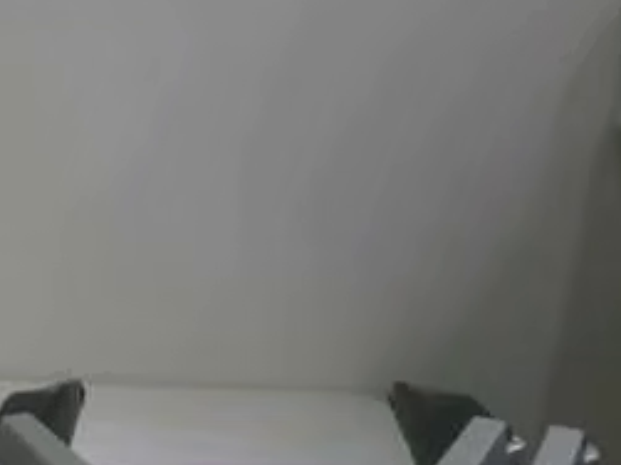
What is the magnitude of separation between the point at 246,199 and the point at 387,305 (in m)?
0.17

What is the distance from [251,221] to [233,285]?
0.189ft

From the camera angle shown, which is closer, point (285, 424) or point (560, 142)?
point (285, 424)

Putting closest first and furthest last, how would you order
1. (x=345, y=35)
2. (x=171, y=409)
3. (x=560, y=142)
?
(x=171, y=409) < (x=345, y=35) < (x=560, y=142)

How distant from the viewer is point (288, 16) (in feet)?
2.22

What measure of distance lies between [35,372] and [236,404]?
0.17 m

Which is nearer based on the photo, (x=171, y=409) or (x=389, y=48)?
(x=171, y=409)

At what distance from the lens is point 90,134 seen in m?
0.64

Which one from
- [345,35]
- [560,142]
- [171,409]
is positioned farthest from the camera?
[560,142]

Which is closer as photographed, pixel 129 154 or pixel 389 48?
pixel 129 154

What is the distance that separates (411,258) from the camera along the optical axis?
0.75 metres

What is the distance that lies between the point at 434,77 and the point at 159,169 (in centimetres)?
25.6

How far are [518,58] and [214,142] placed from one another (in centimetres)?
28.9

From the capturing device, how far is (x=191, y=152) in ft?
2.20

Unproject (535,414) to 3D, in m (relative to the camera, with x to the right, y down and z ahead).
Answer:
(0.212, 0.174, 0.821)

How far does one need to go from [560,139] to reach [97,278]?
1.446ft

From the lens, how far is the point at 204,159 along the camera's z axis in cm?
67.5

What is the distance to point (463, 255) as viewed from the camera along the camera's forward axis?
0.77 meters

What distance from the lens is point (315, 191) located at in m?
0.71

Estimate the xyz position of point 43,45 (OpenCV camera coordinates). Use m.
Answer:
(-0.213, -0.148, 0.618)

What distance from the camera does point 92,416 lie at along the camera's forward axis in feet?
1.95

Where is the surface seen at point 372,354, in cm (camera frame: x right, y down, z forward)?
(5.3, 11.1, 75.5)

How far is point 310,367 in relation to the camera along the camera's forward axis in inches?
29.02
